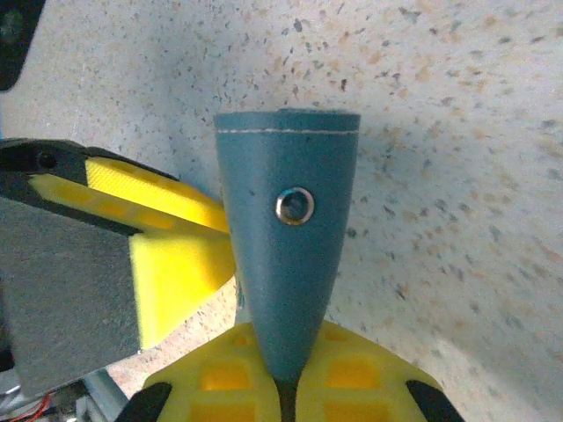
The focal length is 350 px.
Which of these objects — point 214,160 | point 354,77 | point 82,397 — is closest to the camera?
point 354,77

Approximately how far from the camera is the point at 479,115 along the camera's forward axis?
0.086 meters

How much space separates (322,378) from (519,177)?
0.066 metres

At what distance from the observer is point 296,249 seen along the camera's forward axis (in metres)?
0.061

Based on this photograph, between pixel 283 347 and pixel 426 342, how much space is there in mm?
57

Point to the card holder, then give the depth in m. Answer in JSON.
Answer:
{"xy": [286, 158], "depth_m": 0.057}

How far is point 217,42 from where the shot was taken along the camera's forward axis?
0.149 metres

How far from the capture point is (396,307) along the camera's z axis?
107 millimetres

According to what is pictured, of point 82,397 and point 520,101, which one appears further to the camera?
point 82,397

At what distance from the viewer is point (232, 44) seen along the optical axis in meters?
0.143

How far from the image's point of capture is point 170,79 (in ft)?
0.580

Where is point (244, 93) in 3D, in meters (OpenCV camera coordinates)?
(-0.016, -0.050, 0.142)

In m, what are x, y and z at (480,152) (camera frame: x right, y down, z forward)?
(0.050, -0.016, 0.087)

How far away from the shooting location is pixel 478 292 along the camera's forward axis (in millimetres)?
91

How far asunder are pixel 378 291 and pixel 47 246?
0.094 metres

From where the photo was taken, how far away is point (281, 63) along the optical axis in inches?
5.00

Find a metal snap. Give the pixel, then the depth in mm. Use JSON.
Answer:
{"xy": [295, 206], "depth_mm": 59}

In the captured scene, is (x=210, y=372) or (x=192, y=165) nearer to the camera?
(x=210, y=372)

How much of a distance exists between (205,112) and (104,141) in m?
0.122
